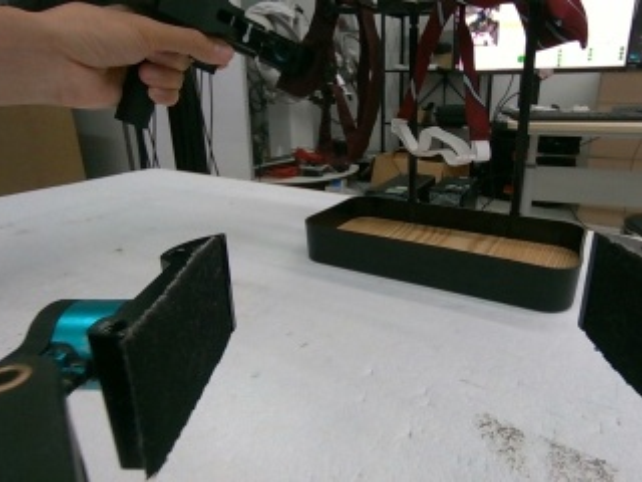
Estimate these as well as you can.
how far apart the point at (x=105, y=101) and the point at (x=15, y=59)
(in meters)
0.055m
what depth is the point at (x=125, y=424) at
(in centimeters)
6.7cm
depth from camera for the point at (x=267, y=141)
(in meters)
3.193m
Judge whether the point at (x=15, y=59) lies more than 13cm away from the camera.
Yes
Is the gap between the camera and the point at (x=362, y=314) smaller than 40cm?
Yes
